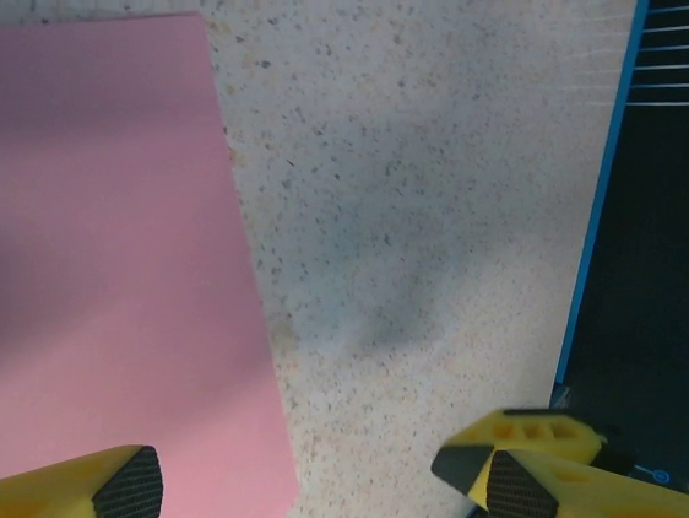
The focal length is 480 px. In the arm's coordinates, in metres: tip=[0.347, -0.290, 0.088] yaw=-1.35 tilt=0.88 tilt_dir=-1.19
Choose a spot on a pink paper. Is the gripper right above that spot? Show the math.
Pink paper: pixel (95, 322)
Going straight down, the gripper lands at: (128, 354)
Error right in the picture ~ -0.007 m
Error up in the picture ~ 0.013 m
Picture right, in the arm's axes = (cos(yaw), sin(yaw)) = (cos(-1.35), sin(-1.35)) = (0.219, -0.976)
Picture up, in the arm's axes = (-sin(yaw), cos(yaw)) = (0.976, 0.219)
Move = error right * picture right + error up * picture up = -0.007 * (0.219, -0.976) + 0.013 * (0.976, 0.219) = (0.011, 0.010) m
Target = tip + move = (0.347, -0.290) + (0.011, 0.010) = (0.358, -0.280) m
Length of the move = sqrt(0.011**2 + 0.010**2) = 0.015 m
Lined up (within 0.02 m)? 0.015 < 0.02, so yes
